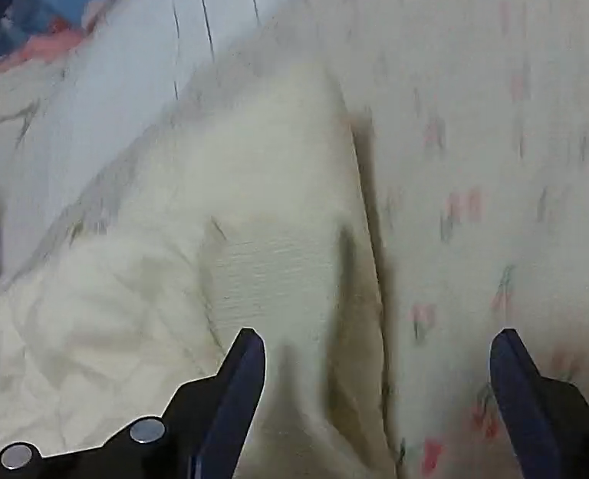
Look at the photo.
> Would you say the surface at (132, 65) sits under 0.3 meters away from the camera? Reply YES or NO.
NO.
> Please report the distance between the lens and the surface at (530, 218). Use a full sentence.
The range from the camera to the surface at (530, 218) is 0.150 meters.
> What's the camera's distance to the surface at (356, 127)? Use a full sentence.
From where the picture was taken, the surface at (356, 127) is about 0.235 meters away.
> What's the depth to the surface at (376, 368)? Use a full sentence.
In camera coordinates, the surface at (376, 368) has a depth of 0.164 meters.
> Determine the distance from the surface at (132, 65) to the surface at (376, 368). Use a full sentence.
Taking depth into account, the surface at (132, 65) and the surface at (376, 368) are 0.492 meters apart.
